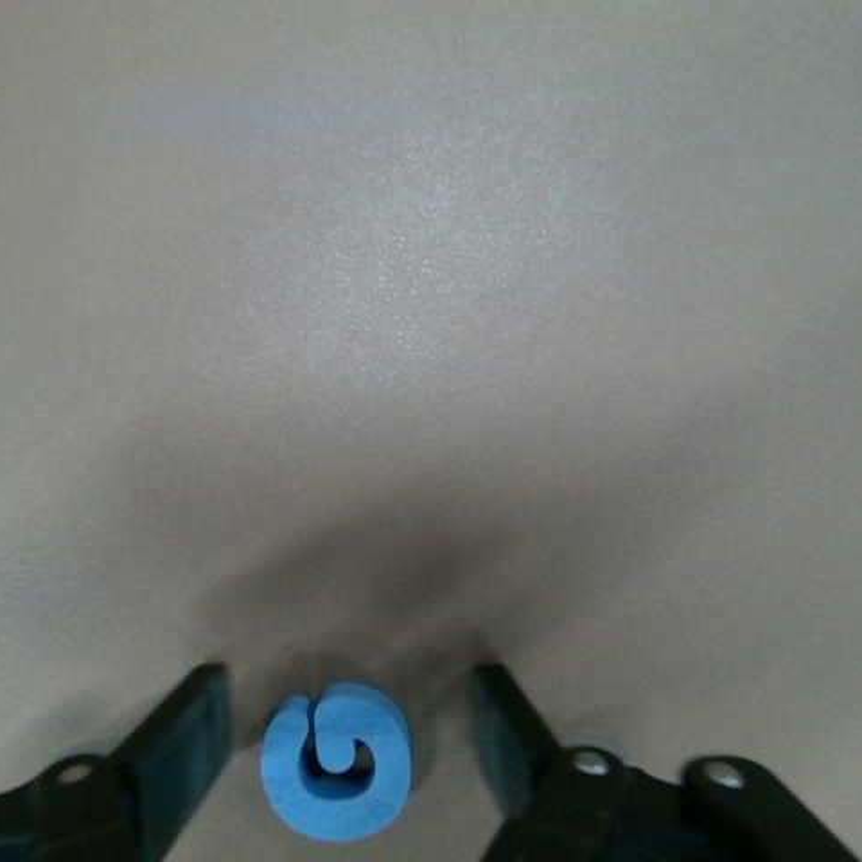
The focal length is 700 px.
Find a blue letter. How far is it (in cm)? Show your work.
Pixel: (334, 769)
Edges: (261, 762), (412, 762)
Span in the image = 412 - 261 = 151 px
Physical span ≈ 3.1 cm
Depth = focal length · physical span / span in the image = 700 · 3.1 / 151 = 14.4 cm
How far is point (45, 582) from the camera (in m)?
0.147
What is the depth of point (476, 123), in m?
0.142
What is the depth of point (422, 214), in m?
0.143
